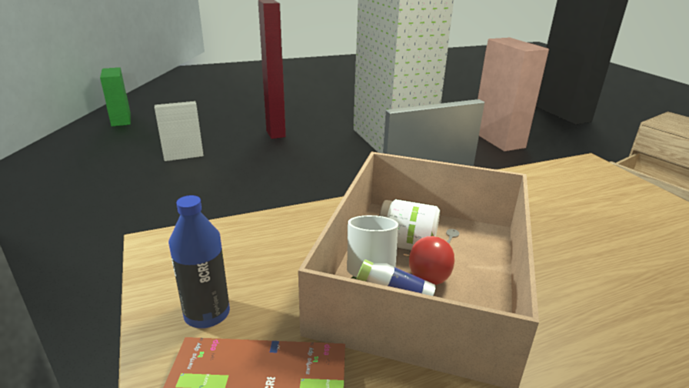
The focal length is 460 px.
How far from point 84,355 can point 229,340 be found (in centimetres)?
113.8

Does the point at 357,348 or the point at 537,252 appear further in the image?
the point at 537,252

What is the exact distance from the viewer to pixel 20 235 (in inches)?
81.17

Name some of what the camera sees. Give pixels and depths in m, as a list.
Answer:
- bottle (198,266): 0.626 m
- mug (371,242): 0.673 m
- jar (411,221): 0.805 m

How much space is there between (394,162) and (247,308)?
1.346ft

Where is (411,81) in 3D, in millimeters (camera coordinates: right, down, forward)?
(373, -631, 2603)

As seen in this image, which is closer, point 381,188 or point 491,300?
point 491,300

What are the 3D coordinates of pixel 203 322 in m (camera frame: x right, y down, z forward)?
(-0.205, 0.187, 0.674)

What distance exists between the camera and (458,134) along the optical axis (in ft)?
7.746

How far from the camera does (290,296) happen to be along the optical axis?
0.744 metres

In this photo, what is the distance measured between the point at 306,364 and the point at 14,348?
560 mm

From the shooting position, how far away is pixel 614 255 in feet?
2.817

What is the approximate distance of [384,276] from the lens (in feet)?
2.074

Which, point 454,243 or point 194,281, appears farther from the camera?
point 454,243

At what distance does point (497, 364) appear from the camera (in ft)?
1.925

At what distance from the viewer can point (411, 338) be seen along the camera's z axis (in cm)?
60.9

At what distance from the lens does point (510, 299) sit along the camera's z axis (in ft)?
2.438

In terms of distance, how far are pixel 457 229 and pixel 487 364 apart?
35.8cm
